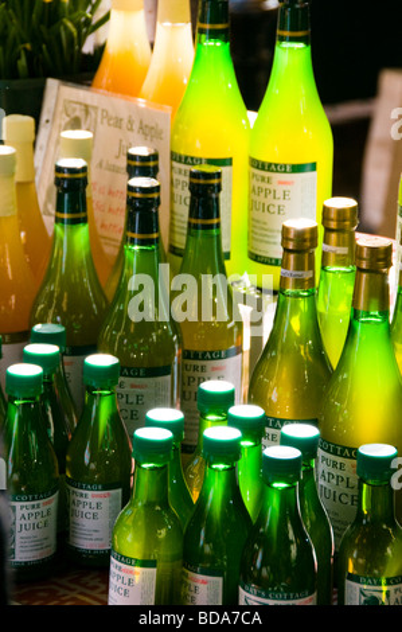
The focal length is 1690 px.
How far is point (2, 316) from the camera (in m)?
1.628
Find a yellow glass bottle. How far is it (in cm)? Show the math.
Pixel: (292, 340)
Edges: (276, 443), (303, 219)
Apparent span = √((303 − 276)² + (443 − 219)²) = 226 px
True span ≈ 19.7 cm
Distance from the camera = focal length × true span ÷ apparent span = 1690 × 19.7 ÷ 226 = 147.3 cm
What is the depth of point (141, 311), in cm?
153.4
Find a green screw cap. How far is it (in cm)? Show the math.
Pixel: (375, 461)
Edges: (360, 478), (393, 447)
Apparent span = √((393 − 360)² + (478 − 447)²) = 45 px
True span ≈ 3.3 cm
Distance from the camera = focal length × true span ÷ apparent span = 1690 × 3.3 ÷ 45 = 123.9 cm
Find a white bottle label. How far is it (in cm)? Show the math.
Pixel: (338, 484)
Edges: (334, 444), (338, 547)
Apparent span = √((338 − 334)² + (547 − 444)²) = 103 px
True span ≈ 8.6 cm
Distance from the camera = focal length × true span ÷ apparent span = 1690 × 8.6 ÷ 103 = 141.1 cm
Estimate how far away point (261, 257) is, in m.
1.657
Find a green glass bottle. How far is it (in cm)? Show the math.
Pixel: (205, 303)
Edges: (194, 445), (205, 166)
Apparent span = √((205 − 194)² + (445 − 166)²) = 279 px
True span ≈ 25.9 cm
Distance from the camera = focal length × true span ÷ apparent span = 1690 × 25.9 ÷ 279 = 156.9 cm
